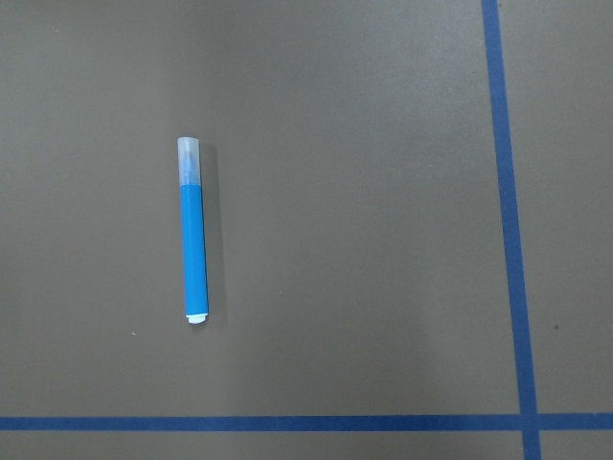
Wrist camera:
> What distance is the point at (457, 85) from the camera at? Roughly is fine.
12 inches
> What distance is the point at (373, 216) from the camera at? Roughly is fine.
12 inches
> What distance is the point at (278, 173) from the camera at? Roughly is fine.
13 inches
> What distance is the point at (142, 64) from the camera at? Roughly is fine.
14 inches
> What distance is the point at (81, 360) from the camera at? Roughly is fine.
13 inches
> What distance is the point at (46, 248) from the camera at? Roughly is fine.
14 inches
